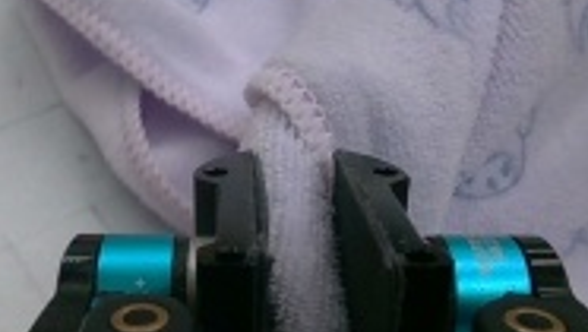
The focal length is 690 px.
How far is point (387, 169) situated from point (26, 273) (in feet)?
0.267

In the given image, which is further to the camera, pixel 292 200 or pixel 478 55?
pixel 478 55

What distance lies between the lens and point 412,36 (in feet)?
0.462

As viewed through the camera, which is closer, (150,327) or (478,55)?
(150,327)

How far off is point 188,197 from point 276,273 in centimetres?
3.9

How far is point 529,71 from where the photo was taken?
0.495ft

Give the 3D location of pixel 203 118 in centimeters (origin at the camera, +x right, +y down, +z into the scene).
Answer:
(-1.8, -0.9, 13.3)

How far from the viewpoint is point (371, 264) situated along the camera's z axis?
8.2 centimetres

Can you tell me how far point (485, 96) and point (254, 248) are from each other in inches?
3.32

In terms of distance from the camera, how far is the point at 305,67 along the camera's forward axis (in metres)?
0.118

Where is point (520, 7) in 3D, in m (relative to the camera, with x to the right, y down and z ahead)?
(0.048, -0.034, 0.153)

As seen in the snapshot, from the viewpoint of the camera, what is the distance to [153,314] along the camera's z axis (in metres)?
0.070

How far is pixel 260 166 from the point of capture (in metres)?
0.104

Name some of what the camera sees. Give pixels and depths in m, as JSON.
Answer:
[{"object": "towel", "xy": [507, 4], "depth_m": 0.154}]

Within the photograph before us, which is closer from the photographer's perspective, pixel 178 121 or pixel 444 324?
pixel 444 324

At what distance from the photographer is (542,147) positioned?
0.159 m

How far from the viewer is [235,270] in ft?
0.254
